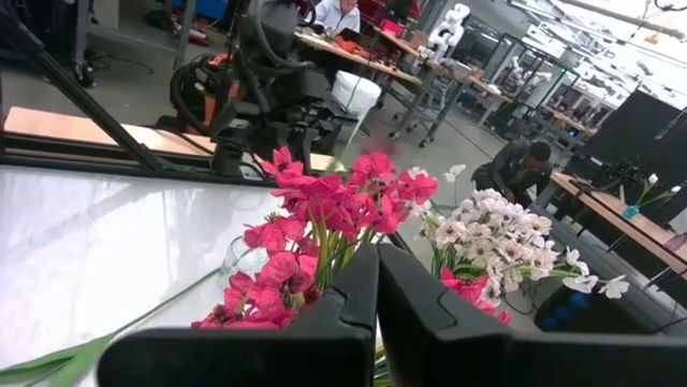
How much distance lies between point column 217, row 61 and point column 374, row 110, point to point?
[A] 1.59 m
[B] 2.85 m
[C] 5.12 m
B

Tell me how far into the scene point column 130, row 100 sits, measured from the camera.
[A] 2.34 m
[B] 4.17 m
A

Could you estimate how far point column 217, row 61 is from the camera?
[A] 2.03 m
[B] 0.94 m
[C] 0.43 m
A

Let me know the depth of point column 570, row 215.
[A] 5.21 m
[B] 17.21 m
[C] 2.87 m
[D] 9.47 m
C

How far is it from point column 92, row 235 over to point column 435, row 296?
[A] 0.58 m
[B] 1.24 m
A

